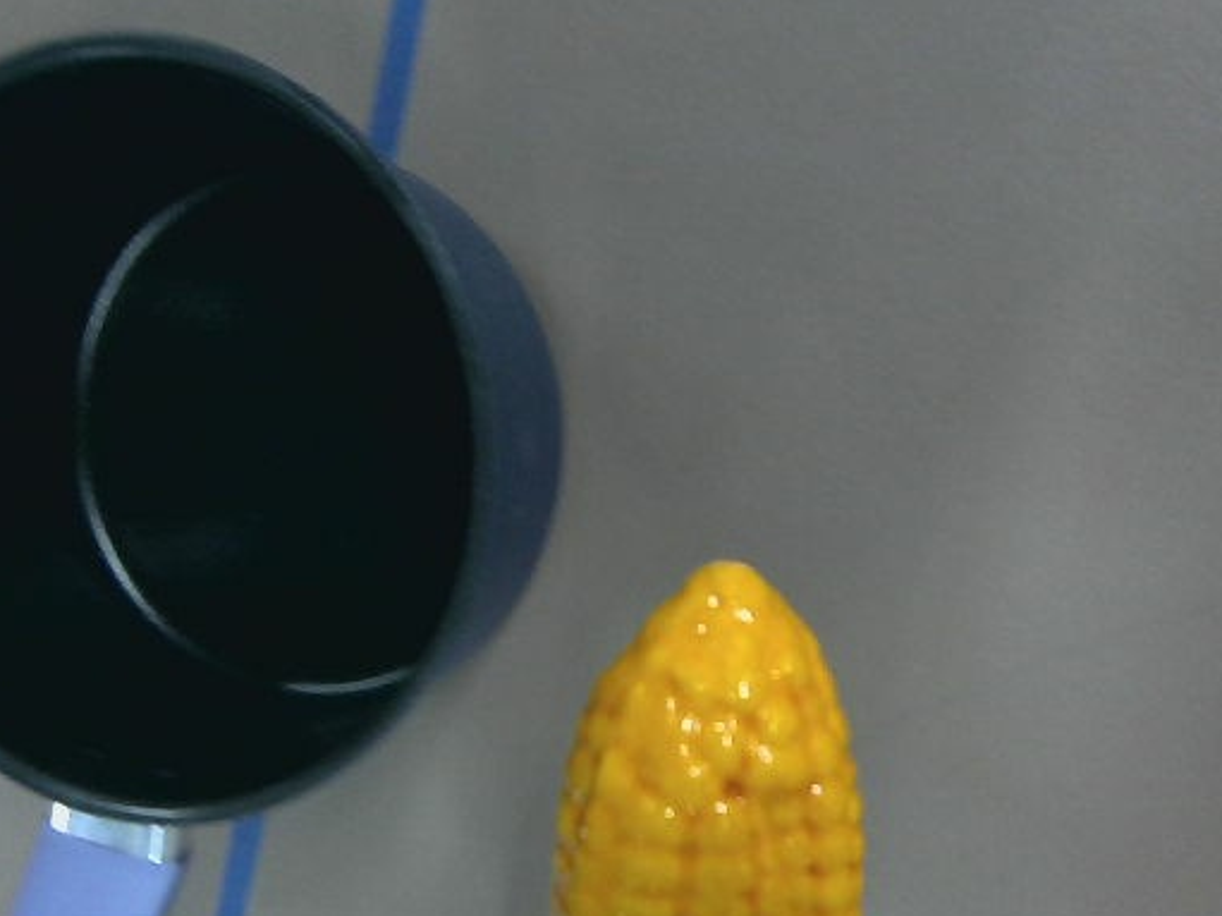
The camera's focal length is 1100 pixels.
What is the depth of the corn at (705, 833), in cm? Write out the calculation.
Real size ≈ 3.9 cm
Edge pixels: (559, 829), (862, 839)
Size in the image = √((862 - 559)² + (839 - 829)²) = 303 px
Distance = focal length × real size / size in the image = 1100 × 3.9 / 303 = 14.2 cm
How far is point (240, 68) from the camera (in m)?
0.23
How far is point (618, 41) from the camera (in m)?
0.30
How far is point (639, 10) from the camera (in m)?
0.29
